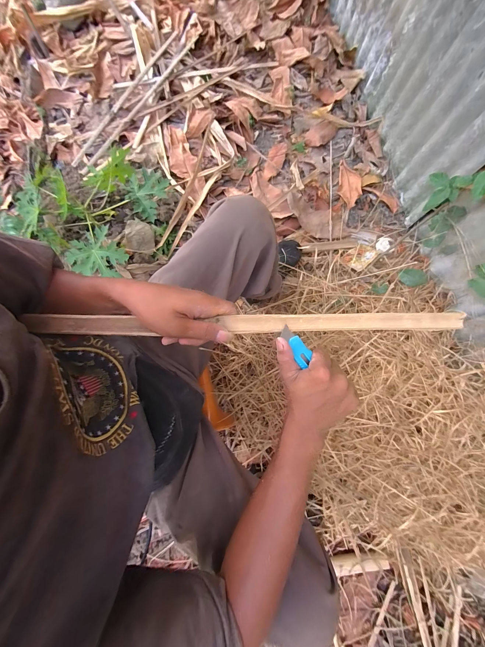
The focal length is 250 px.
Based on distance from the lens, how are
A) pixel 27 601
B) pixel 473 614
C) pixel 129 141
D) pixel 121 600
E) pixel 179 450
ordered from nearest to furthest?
pixel 27 601 → pixel 121 600 → pixel 179 450 → pixel 473 614 → pixel 129 141

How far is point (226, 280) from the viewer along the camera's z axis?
1.365 feet

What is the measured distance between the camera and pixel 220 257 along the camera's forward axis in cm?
39.5

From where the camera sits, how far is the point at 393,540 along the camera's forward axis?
0.600 metres

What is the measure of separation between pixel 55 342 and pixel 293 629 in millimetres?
464

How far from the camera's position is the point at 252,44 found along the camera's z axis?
106.5 cm

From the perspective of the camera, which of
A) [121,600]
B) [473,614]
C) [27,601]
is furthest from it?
[473,614]

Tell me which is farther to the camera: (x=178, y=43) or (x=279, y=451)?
(x=178, y=43)

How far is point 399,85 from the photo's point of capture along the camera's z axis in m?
0.834

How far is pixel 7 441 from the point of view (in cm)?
18.9

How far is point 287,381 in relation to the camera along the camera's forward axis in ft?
1.065

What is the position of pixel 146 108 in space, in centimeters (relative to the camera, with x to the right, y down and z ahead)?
(-36.5, -81.8, 96.5)

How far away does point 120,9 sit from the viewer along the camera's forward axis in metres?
1.049

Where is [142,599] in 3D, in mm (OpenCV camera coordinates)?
(-101, 280, 258)

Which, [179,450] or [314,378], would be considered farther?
[179,450]

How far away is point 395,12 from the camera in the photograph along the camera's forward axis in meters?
0.814

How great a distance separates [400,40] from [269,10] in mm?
662

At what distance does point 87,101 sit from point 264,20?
0.834 metres

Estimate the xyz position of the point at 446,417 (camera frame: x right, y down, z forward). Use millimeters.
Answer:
(447, 206, 557)

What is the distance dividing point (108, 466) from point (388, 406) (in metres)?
0.547

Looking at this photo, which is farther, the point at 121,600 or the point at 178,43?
the point at 178,43

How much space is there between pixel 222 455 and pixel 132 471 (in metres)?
0.168

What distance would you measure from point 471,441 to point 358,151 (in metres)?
0.950
